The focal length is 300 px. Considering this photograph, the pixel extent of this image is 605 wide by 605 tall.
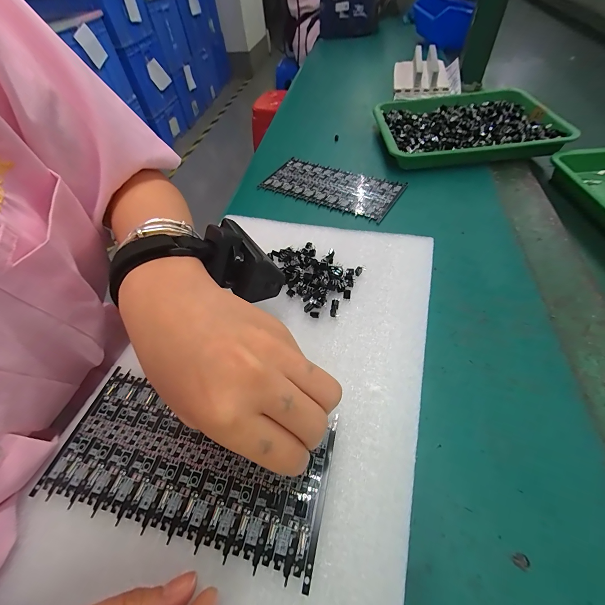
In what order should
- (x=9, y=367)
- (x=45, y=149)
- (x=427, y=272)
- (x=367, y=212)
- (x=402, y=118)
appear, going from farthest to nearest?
(x=402, y=118) > (x=367, y=212) > (x=427, y=272) > (x=45, y=149) > (x=9, y=367)

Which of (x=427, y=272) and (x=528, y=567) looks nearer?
(x=528, y=567)

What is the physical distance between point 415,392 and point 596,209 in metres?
0.28

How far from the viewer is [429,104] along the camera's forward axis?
441 millimetres

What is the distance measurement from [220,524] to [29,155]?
238 millimetres

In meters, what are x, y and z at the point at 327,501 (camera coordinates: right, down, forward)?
(0.014, 0.107, 0.159)

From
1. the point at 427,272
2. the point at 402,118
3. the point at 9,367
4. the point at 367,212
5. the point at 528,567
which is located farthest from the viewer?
the point at 402,118

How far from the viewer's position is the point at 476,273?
0.848ft

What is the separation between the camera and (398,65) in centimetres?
58.9

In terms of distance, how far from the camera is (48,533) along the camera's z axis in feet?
0.54

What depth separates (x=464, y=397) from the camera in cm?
19.6

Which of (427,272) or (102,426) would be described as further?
(427,272)

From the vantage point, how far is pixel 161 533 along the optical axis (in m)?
0.15

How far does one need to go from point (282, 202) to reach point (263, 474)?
0.964ft

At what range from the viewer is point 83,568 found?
0.503 ft

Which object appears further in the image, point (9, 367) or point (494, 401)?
point (494, 401)

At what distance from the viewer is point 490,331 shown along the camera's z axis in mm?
222

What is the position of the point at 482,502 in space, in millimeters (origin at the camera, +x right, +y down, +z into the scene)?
(97, 108, 160)

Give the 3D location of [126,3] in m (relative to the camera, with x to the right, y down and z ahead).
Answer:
(-1.004, -1.705, 1.689)

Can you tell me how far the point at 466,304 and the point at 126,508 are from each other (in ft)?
0.87

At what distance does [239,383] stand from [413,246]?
0.21 metres

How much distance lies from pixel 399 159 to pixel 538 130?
0.602 feet

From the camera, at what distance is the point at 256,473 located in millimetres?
168
